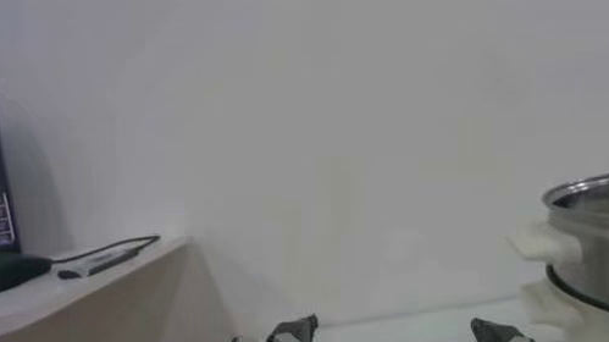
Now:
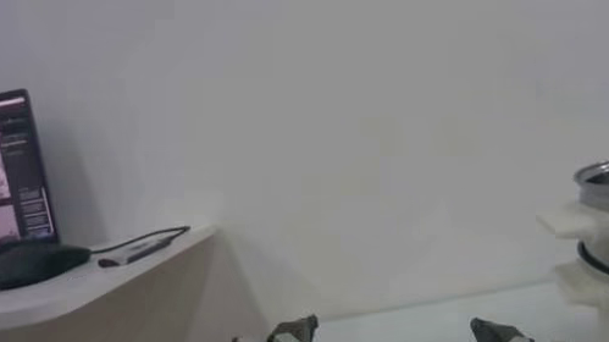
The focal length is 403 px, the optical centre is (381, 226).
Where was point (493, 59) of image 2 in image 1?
[470, 76]
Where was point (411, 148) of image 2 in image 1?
[388, 162]
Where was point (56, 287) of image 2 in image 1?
[9, 301]
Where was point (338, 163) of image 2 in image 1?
[314, 175]
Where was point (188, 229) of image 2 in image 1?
[158, 238]
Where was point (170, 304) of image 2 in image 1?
[138, 315]
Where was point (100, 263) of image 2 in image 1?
[60, 274]
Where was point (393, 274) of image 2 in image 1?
[368, 287]
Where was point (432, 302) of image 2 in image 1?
[407, 316]
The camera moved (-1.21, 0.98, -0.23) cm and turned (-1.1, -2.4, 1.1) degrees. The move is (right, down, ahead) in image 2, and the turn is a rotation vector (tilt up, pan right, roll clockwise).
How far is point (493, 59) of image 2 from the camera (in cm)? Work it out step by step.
Match in image 1: (470, 76)
Lens distortion: small
With the camera's turn undone = (470, 76) rotated by (1.1, 2.4, -1.1) degrees = (486, 64)
Shift in x = 486 - 493 = -7 px, too small to triangulate
Estimated depth ≈ 61.5 cm
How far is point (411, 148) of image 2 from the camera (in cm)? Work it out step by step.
Match in image 1: (388, 162)
Lens distortion: small
With the camera's turn undone = (388, 162) rotated by (1.1, 2.4, -1.1) degrees = (404, 154)
Shift in x = 404 - 411 = -7 px, too small to triangulate
Estimated depth ≈ 64.9 cm
